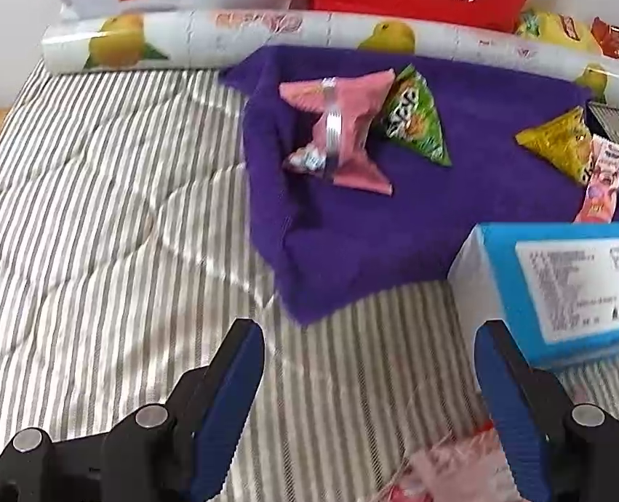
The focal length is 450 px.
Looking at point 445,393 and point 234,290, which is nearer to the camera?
point 445,393

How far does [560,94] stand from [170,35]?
0.393 meters

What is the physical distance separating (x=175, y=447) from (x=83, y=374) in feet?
0.655

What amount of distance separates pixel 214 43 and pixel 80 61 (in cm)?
13.1

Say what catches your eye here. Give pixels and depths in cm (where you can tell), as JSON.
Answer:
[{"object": "yellow packet", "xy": [562, 142], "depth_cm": 34.4}, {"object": "lemon-print roll", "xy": [304, 36], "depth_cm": 36.0}, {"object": "pink packet", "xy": [337, 132], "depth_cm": 28.4}, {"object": "green packet", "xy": [412, 116], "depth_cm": 32.8}, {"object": "purple towel", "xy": [348, 232]}, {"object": "blue box", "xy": [580, 284], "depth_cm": 23.2}]

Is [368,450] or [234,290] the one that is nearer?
[368,450]

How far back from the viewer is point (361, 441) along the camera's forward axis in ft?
0.769

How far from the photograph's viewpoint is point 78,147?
1.078ft

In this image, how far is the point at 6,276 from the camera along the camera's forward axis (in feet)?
0.858

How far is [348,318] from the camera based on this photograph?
27.6cm

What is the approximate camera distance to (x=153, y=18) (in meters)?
0.340

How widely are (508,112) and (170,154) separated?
320 mm

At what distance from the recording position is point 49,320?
251 millimetres

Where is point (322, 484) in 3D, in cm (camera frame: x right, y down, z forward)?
(0.4, 12.7, 21.9)

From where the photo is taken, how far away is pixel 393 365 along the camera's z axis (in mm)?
261

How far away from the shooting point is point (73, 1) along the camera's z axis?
0.332 meters

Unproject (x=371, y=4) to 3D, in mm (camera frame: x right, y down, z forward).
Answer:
(57, -247, 398)

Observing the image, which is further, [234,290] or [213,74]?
[213,74]
